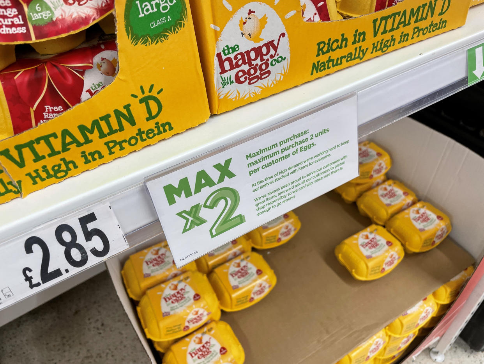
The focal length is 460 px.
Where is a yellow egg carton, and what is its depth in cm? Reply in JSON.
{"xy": [178, 306], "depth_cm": 69.1}
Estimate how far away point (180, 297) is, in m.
0.704
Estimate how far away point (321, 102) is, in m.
0.422
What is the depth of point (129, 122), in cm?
35.9
